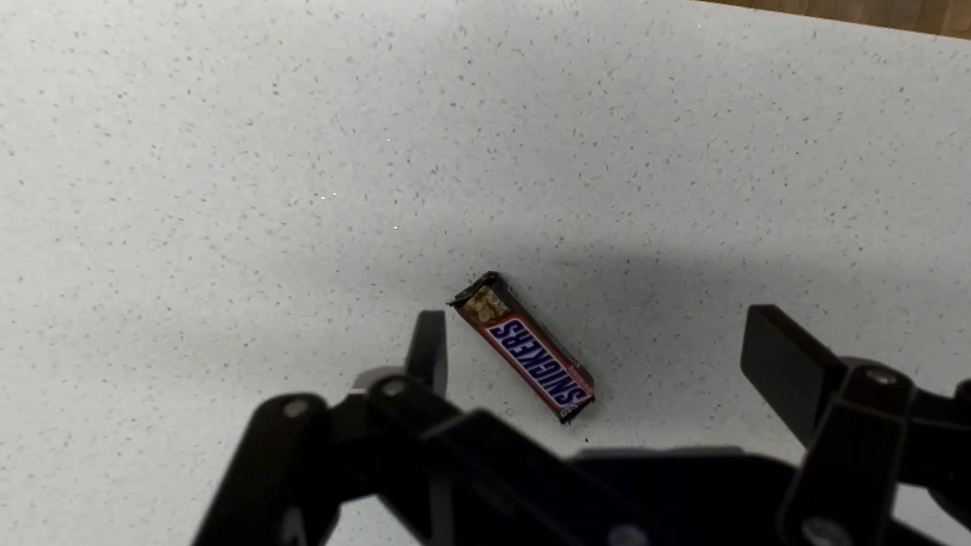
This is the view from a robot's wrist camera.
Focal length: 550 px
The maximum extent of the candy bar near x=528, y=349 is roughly eleven centimetres.
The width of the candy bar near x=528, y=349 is three centimetres.
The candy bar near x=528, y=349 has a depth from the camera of thirty-four centimetres.
